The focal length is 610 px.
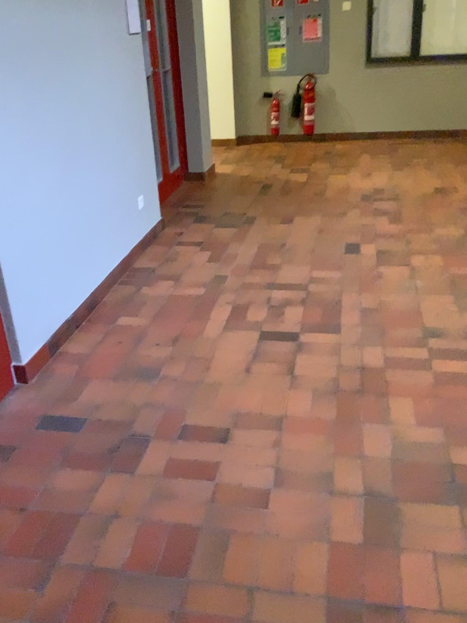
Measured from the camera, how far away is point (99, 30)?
340cm

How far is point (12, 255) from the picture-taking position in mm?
2636

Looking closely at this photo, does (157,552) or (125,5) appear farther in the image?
(125,5)

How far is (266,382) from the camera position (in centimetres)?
271

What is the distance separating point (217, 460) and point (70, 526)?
21.9 inches

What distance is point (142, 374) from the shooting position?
111 inches

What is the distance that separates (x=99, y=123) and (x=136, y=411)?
1.77 metres

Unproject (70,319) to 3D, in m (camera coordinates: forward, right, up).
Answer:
(3.26, -0.87, -0.04)

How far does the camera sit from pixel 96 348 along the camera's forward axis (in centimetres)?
304

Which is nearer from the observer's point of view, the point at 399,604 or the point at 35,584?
the point at 399,604

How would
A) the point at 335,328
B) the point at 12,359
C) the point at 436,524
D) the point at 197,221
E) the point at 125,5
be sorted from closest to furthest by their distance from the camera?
the point at 436,524 → the point at 12,359 → the point at 335,328 → the point at 125,5 → the point at 197,221

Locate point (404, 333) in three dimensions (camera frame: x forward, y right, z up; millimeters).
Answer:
(3027, 840, -107)

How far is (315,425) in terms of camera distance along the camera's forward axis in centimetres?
242

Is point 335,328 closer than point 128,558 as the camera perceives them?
No

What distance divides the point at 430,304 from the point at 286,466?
1.50 meters

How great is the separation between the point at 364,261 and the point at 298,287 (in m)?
0.57

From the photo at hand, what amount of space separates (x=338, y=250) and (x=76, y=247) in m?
1.76

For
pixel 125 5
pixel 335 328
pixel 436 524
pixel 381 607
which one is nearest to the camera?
pixel 381 607

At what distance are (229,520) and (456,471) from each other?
2.63ft

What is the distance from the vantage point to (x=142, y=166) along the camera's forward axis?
4.15 meters

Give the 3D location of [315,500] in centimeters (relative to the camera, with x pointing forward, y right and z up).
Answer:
(206, 27, -62)

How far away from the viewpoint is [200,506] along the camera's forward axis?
2.06m

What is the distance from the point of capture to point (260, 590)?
69.5 inches
